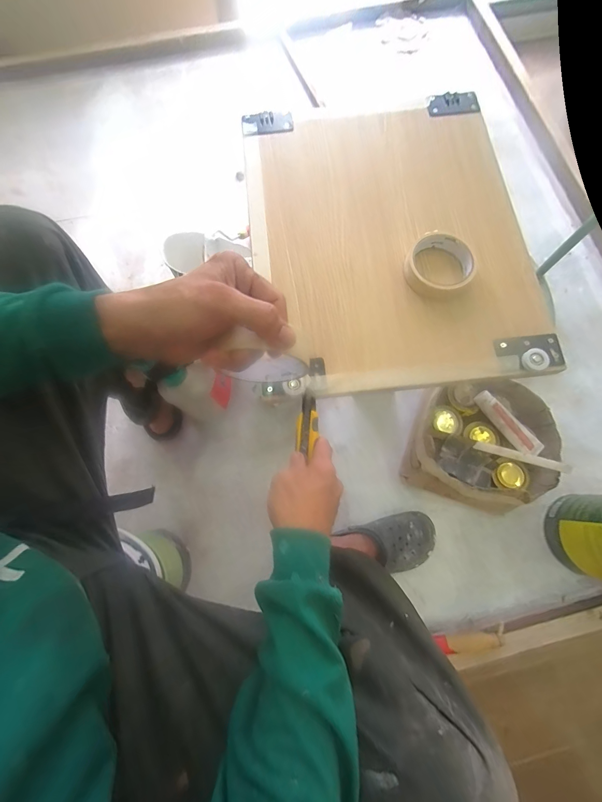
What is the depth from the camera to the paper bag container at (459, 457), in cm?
72.1
